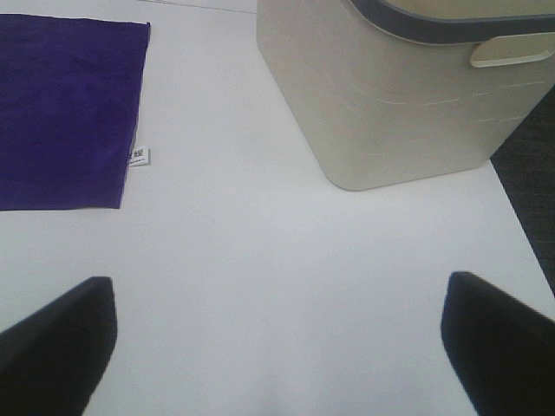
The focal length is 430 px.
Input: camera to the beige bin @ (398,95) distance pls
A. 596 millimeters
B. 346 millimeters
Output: B.
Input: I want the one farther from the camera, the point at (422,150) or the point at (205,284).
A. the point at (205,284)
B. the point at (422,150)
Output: B.
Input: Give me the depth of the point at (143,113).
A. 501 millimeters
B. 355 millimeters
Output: A.
